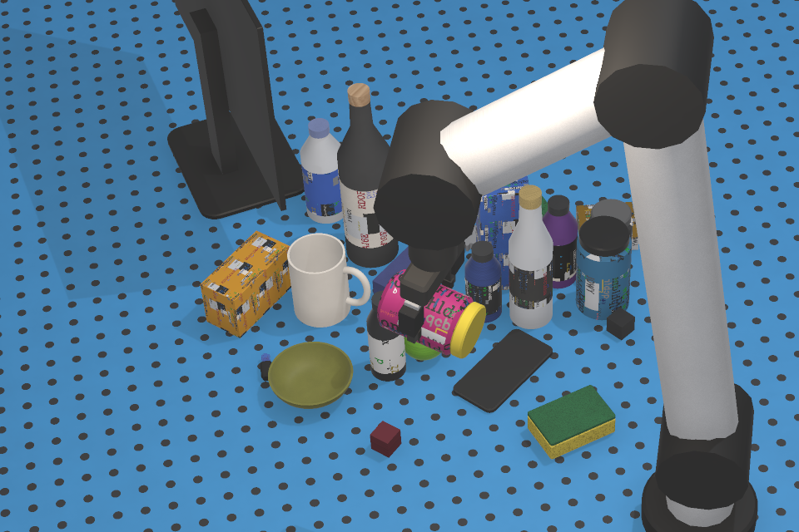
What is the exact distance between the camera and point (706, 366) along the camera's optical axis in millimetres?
2168

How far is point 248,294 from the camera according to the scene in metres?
2.652

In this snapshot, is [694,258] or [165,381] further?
[165,381]

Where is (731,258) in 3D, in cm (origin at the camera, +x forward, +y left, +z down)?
(274.1, -47.4, -1.1)

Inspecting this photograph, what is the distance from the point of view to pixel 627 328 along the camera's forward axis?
2.634m

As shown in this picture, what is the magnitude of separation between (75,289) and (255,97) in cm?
40.9

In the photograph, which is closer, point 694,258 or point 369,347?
point 694,258

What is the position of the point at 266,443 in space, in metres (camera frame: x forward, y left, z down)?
(2.543, 0.176, 0.235)

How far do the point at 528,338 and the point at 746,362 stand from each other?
297 mm

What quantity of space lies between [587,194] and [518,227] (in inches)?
12.62

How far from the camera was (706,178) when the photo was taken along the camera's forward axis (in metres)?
2.002

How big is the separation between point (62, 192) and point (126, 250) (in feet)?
0.568

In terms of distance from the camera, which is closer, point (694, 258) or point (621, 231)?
point (694, 258)

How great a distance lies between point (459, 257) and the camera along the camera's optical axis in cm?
222.2

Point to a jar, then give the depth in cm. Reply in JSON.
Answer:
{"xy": [441, 318], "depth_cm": 220.4}

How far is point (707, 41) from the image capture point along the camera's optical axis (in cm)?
191.6

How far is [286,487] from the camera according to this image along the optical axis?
8.164ft

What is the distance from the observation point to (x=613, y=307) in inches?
104.14
